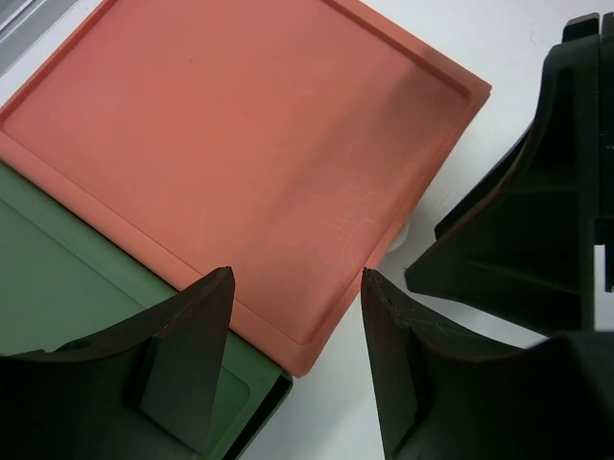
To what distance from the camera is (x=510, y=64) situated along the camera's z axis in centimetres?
29.0

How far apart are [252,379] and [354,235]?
0.082 meters

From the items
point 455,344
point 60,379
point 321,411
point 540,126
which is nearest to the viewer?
point 60,379

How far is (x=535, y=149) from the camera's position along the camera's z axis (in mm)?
113

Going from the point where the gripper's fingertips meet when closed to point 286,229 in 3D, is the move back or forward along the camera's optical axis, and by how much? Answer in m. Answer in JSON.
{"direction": "forward", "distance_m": 0.034}

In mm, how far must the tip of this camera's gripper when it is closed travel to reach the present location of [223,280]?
29

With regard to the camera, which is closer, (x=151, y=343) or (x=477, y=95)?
(x=151, y=343)

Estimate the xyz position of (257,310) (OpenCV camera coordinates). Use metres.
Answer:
(-0.025, 0.037, 0.175)

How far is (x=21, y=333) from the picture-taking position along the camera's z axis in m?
0.170

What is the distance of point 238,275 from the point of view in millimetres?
177

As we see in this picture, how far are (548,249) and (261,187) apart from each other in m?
0.125

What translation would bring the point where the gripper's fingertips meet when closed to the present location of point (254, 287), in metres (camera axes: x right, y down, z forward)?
(-0.020, 0.008, 0.027)

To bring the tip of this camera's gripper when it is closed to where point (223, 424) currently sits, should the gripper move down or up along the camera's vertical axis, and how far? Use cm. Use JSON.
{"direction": "down", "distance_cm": 6.8}

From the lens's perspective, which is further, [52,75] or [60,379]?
[52,75]

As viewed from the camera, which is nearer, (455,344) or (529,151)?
(455,344)

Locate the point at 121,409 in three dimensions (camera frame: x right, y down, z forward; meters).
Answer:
(-0.032, 0.031, 0.064)

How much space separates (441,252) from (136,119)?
0.529 ft

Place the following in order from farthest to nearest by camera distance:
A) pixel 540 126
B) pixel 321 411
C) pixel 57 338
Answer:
pixel 321 411, pixel 57 338, pixel 540 126

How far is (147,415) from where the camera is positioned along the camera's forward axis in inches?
2.88

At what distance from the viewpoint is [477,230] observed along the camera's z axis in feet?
0.487

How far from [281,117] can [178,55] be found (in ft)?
0.209

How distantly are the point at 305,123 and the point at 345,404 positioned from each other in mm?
176

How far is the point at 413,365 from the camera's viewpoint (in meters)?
0.074

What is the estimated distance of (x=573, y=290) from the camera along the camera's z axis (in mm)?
129

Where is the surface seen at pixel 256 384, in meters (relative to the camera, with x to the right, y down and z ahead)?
(-0.024, 0.070, 0.170)

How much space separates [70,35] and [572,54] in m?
0.219

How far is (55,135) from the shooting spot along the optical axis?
185mm
